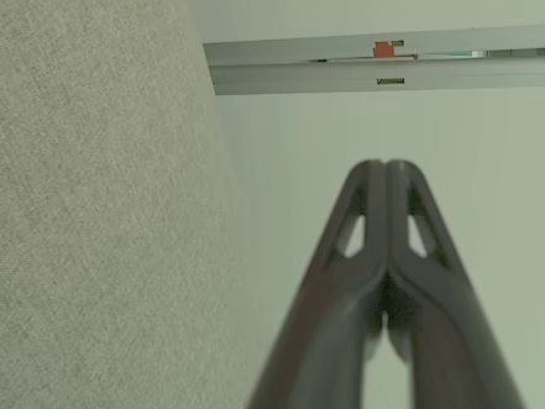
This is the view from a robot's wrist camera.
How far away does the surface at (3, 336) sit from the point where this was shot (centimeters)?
22.9
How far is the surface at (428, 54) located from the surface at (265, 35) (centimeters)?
20.3
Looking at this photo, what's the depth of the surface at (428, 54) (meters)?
0.710
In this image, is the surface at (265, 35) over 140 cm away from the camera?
No.
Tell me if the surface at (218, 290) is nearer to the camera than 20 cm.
No.
